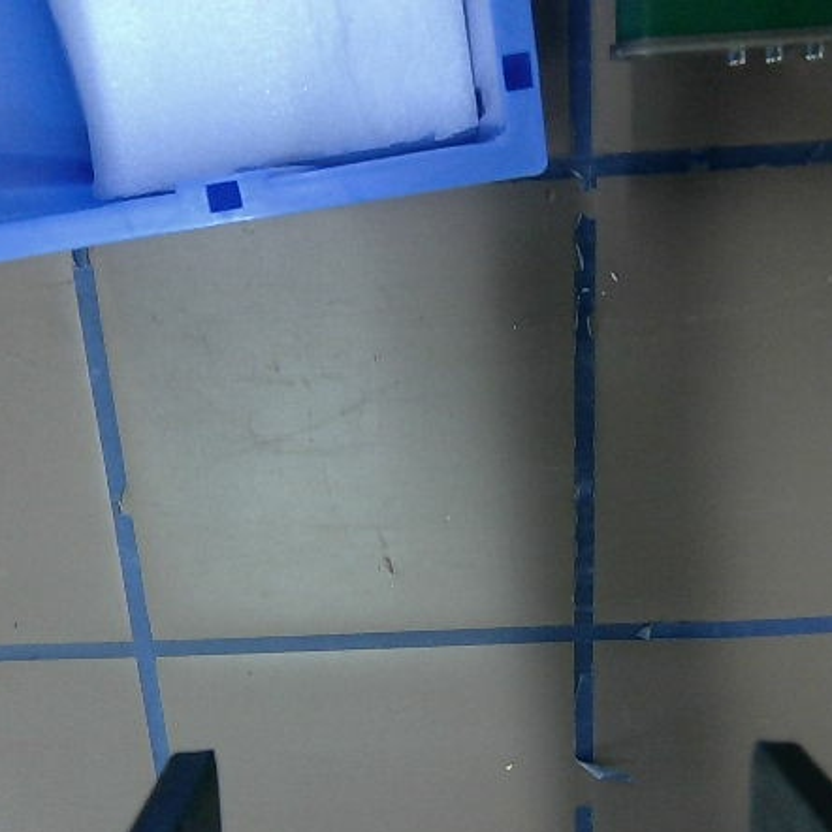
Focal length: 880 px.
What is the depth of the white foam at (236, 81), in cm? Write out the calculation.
Real span ~ 15.7 cm
Endpoints: (81, 99), (468, 56)
Apparent span = sqrt((468 - 81)**2 + (99 - 56)**2) = 389 px
Depth = focal length * real span / apparent span = 880 * 15.7 / 389 = 35.5 cm
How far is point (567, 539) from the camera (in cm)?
44.8
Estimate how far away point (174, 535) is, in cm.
45.4
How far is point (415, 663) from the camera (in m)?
0.47
